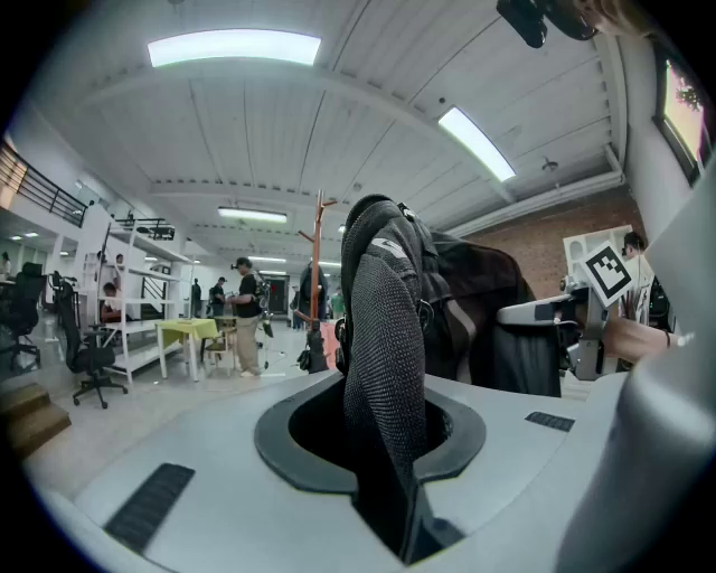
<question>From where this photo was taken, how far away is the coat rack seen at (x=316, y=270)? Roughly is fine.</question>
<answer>~3ft</answer>
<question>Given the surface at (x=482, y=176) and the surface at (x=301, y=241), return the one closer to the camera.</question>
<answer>the surface at (x=482, y=176)</answer>
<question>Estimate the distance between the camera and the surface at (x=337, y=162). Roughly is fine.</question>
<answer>~7ft</answer>
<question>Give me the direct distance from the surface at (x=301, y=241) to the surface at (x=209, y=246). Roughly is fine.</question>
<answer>~11ft</answer>
